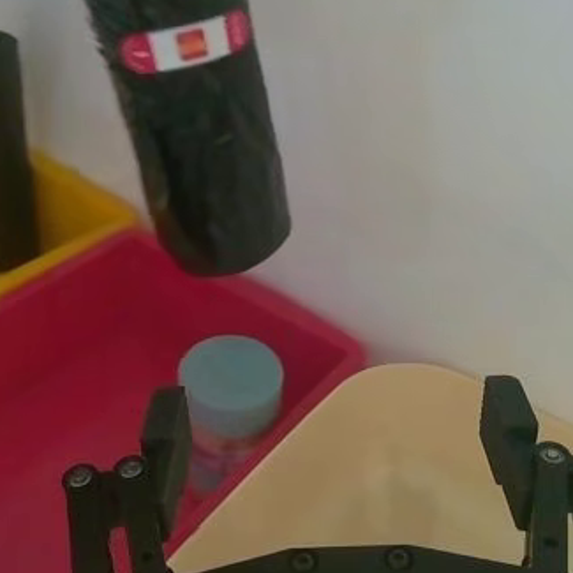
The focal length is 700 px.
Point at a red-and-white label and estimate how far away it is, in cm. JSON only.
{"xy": [177, 48], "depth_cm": 17.9}
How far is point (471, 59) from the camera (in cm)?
28.5
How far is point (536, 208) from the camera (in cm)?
29.8
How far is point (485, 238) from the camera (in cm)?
32.0
